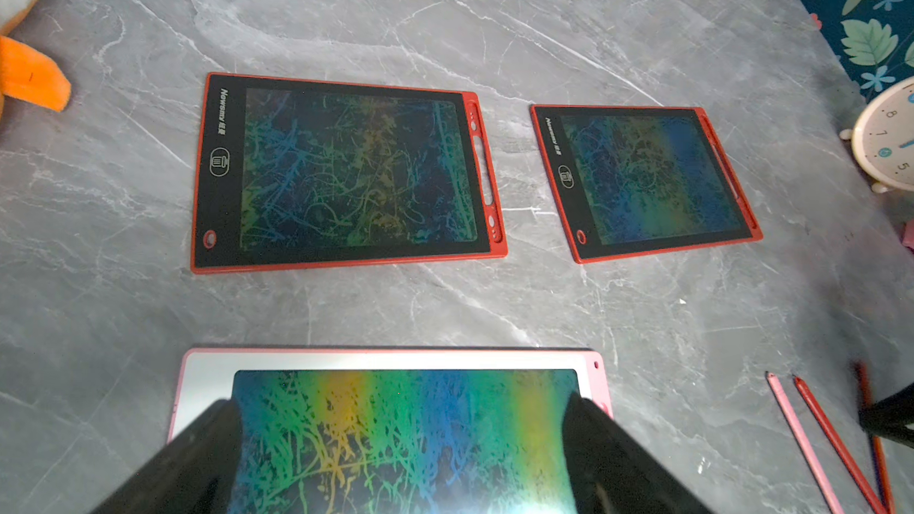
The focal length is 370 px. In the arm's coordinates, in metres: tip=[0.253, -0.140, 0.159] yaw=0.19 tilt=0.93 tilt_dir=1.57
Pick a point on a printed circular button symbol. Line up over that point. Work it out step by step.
Printed circular button symbol: pixel (218, 156)
Spot straight below the gripper: (358, 400)
Offset right in the picture ≈ -0.109 m
Offset up in the picture ≈ 0.144 m
Picture right, in the arm's axes = (cos(yaw), sin(yaw)) = (cos(0.19), sin(0.19)) = (0.982, 0.189)
Picture up, in the arm's axes = (-sin(yaw), cos(yaw)) = (-0.189, 0.982)
Move = offset right · picture right + offset up · picture up = -0.109 · (0.982, 0.189) + 0.144 · (-0.189, 0.982) = (-0.134, 0.121) m
New position = tip + move = (0.253, -0.140) + (-0.134, 0.121) = (0.119, -0.019) m
Distance to move = √((-0.134)² + 0.121²) = 0.181 m
Lined up already (within 0.02 m)? 0.181 ≥ 0.02, so no
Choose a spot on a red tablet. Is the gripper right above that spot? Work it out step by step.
Red tablet: pixel (342, 174)
Spot straight below the gripper: (358, 400)
Offset right in the picture ≈ -0.022 m
Offset up in the picture ≈ 0.143 m
Picture right, in the arm's axes = (cos(yaw), sin(yaw)) = (cos(0.19), sin(0.19)) = (0.982, 0.189)
Picture up, in the arm's axes = (-sin(yaw), cos(yaw)) = (-0.189, 0.982)
Move = offset right · picture right + offset up · picture up = -0.022 · (0.982, 0.189) + 0.143 · (-0.189, 0.982) = (-0.049, 0.136) m
New position = tip + move = (0.253, -0.140) + (-0.049, 0.136) = (0.204, -0.004) m
Distance to move = √((-0.049)² + 0.136²) = 0.145 m
Lined up (within 0.02 m)? 0.145 ≥ 0.02, so no
